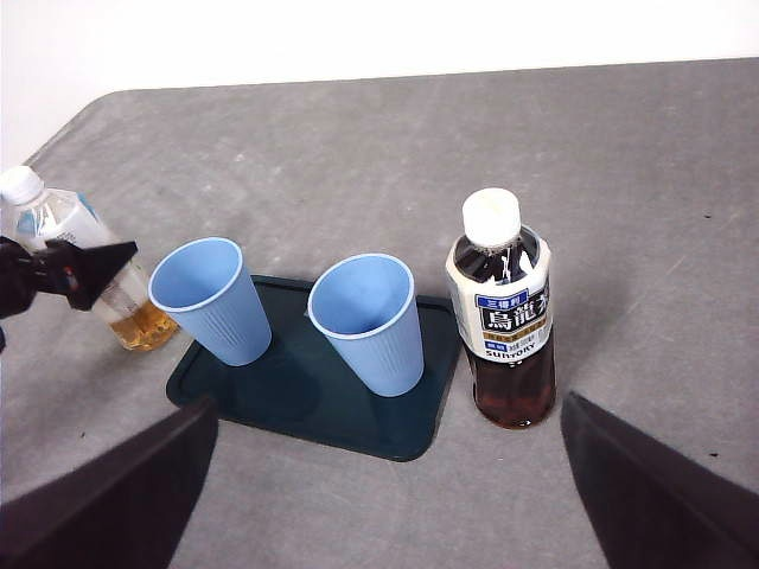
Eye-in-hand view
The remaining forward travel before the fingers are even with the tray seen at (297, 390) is 0.31 meters.
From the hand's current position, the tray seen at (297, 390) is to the left.
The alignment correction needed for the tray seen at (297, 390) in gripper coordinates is 0.08 meters left and 0.19 meters down.
